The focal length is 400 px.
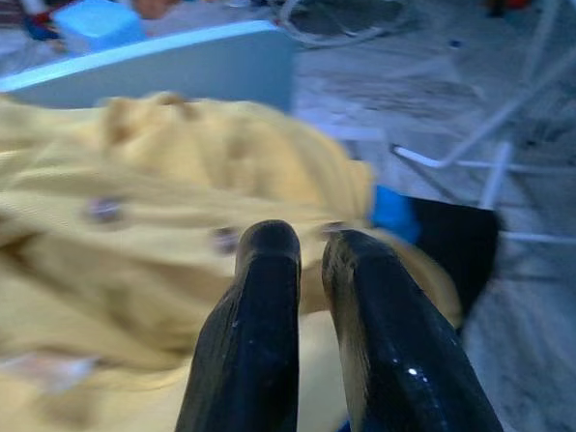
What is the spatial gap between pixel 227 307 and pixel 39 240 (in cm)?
12.4

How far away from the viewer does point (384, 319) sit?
0.204ft

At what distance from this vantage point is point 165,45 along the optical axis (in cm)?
34.5

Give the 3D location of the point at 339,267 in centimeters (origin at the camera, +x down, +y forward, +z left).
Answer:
(1.1, 8.4, -1.1)

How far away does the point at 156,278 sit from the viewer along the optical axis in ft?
0.505

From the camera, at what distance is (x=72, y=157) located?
0.585 feet

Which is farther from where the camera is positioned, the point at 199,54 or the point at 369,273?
the point at 199,54

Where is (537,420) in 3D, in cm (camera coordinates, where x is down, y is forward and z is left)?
(41.5, 79.5, -50.5)

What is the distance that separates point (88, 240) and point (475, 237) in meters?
0.233

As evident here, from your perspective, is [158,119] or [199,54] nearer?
[158,119]

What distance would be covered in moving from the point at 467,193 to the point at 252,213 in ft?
3.439

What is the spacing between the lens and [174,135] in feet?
0.674

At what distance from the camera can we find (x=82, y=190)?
168 mm

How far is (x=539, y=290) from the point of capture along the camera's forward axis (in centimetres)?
91.9

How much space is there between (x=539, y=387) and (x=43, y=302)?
969 mm

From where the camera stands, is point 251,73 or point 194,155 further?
point 251,73

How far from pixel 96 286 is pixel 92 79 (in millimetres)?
237

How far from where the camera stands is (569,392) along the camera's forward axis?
32.19 inches

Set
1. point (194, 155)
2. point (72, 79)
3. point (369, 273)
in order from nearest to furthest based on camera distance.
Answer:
point (369, 273) < point (194, 155) < point (72, 79)

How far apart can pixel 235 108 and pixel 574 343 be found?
969mm

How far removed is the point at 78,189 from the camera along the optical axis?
16.7 cm

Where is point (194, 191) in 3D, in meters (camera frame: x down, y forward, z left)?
(-0.011, 0.186, 0.044)

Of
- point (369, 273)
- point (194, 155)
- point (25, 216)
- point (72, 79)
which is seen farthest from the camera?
point (72, 79)
